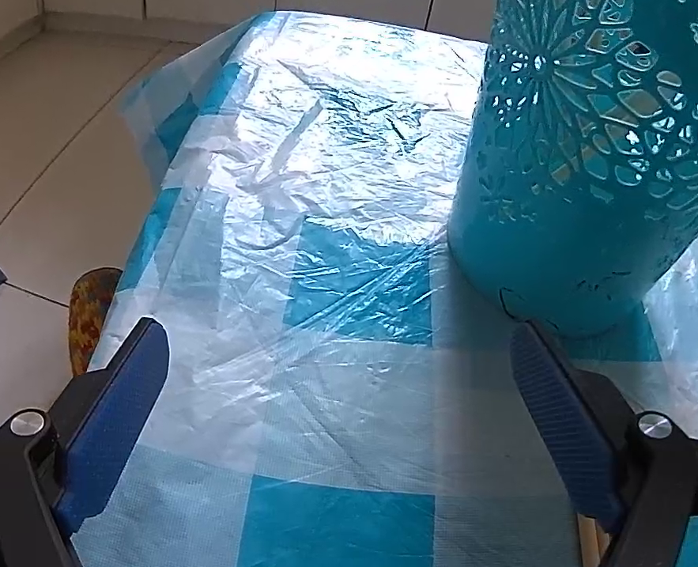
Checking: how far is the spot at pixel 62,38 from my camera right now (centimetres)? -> 109.1 cm
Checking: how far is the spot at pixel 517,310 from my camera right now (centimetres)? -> 19.1 cm
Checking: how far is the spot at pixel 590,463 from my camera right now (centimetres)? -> 7.8 cm
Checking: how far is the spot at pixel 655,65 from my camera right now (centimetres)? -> 9.9 cm
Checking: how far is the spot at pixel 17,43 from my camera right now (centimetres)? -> 102.4 cm
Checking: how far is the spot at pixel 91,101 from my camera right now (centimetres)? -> 93.6 cm
